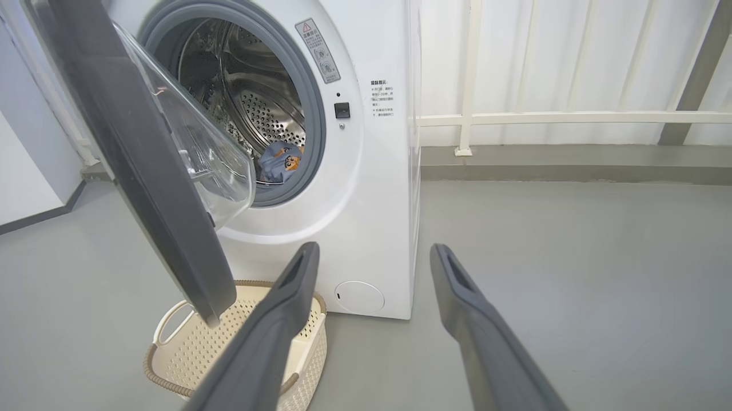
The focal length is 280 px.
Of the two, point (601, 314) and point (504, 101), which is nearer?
point (601, 314)

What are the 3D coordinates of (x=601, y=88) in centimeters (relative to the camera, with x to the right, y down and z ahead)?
(87.2, -43.8, 100.7)

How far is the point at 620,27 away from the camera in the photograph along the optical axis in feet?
2.970

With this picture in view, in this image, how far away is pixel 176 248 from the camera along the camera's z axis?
0.191 meters

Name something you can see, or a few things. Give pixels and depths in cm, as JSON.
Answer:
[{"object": "clothes", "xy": [281, 161], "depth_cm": 59.9}, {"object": "cream basket", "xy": [189, 348], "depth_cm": 51.7}, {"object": "washing machine", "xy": [377, 229], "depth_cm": 47.4}]

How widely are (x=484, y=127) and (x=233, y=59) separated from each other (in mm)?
995

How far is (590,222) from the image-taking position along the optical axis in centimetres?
85.7

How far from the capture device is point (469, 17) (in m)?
0.916

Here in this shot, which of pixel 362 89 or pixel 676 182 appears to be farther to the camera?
pixel 676 182

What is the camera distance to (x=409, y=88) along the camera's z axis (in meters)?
0.371

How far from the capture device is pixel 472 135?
1.231 m

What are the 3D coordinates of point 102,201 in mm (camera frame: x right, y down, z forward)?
(-1295, -21, 1331)

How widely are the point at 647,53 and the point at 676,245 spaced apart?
0.691 m

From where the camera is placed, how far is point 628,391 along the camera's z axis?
1.444 ft

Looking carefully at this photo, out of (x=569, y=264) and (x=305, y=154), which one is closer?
(x=305, y=154)

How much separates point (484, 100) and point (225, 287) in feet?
3.763

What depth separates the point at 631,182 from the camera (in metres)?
1.054

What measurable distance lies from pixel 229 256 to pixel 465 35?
3.364 feet
